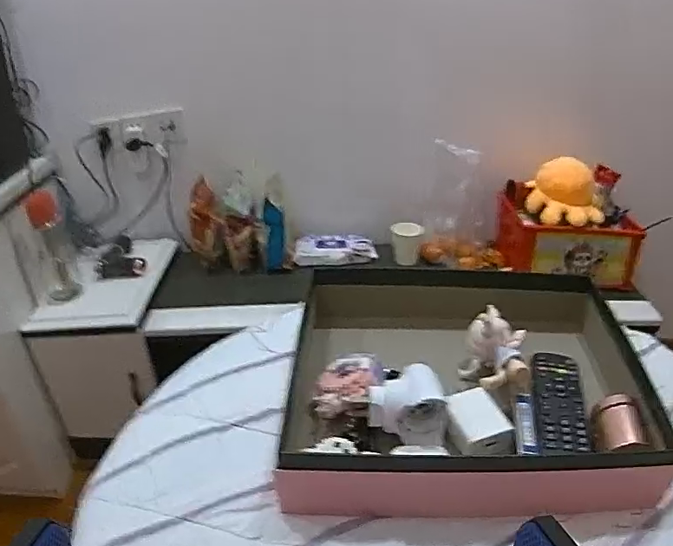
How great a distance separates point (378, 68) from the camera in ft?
3.930

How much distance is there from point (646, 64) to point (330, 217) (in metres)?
0.956

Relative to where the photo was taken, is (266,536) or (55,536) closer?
(55,536)

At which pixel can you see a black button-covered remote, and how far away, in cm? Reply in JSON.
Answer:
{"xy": [558, 400], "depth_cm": 39.9}

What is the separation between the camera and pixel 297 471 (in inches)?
12.43

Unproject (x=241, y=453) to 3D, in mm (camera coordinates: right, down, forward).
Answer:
(-71, 135, 381)

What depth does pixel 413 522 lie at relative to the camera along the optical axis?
32.5 cm

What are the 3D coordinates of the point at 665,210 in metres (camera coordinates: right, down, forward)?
(0.958, -0.223, 1.346)

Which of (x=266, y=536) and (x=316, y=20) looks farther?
(x=316, y=20)

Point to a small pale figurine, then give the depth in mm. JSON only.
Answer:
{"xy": [494, 344], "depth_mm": 431}

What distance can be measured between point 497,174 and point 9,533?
1.534 m

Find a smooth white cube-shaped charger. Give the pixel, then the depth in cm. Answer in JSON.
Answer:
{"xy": [480, 421], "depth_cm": 37.2}

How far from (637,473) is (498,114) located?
42.99 inches

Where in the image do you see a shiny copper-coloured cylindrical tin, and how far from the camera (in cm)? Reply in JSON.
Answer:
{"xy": [619, 421], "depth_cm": 34.3}

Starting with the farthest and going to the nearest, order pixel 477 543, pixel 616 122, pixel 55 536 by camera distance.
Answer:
pixel 616 122 → pixel 477 543 → pixel 55 536

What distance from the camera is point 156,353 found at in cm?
110.9

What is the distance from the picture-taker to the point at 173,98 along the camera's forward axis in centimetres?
122.4

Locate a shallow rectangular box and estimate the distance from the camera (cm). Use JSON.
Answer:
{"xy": [473, 490], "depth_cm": 31.3}

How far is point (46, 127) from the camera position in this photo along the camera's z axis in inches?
48.68

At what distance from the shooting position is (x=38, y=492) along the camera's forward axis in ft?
3.686

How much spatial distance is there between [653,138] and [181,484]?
1436 millimetres

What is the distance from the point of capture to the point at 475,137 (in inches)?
49.97
